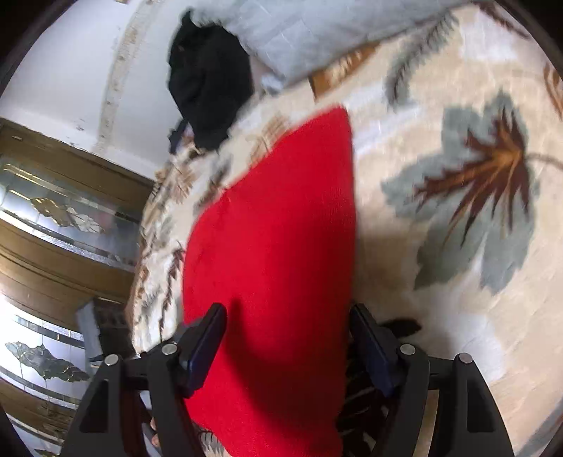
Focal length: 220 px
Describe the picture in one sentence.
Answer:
A black two-fingered gripper is above a crumpled red cloth item lying on pale fabric with a leaf pattern, with black and grey cloth items further back.
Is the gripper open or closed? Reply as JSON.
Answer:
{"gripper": "open"}
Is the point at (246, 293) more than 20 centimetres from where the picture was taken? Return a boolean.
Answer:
False
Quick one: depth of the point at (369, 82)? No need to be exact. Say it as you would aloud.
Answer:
Eighteen centimetres.
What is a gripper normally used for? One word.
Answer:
Grasping
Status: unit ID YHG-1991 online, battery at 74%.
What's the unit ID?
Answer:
YHG-1991
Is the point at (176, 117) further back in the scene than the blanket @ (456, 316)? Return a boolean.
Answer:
True
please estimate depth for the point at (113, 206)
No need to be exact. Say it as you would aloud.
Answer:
Ninety-six centimetres.
